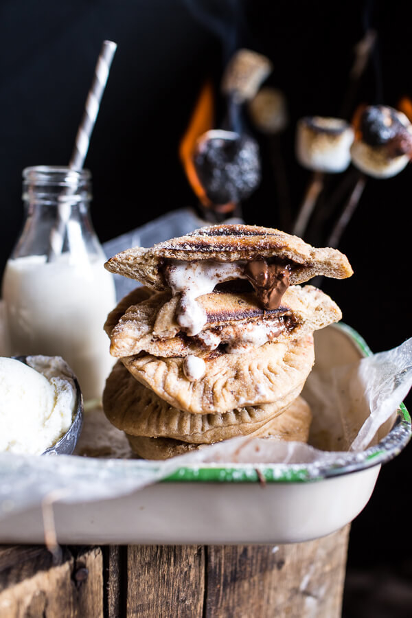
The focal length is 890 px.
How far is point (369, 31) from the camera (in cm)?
56.6
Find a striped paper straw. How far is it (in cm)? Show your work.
Pixel: (83, 143)
Edge pixels: (50, 261), (110, 40)
Size in pixels = √((110 - 50)² + (261 - 40)²) = 229 px
Physical size ≈ 11.2 cm
Depth = focal length × physical size / size in pixels = 890 × 11.2 / 229 = 43.5 cm
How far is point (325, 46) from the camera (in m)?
0.61
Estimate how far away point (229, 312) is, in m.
0.36
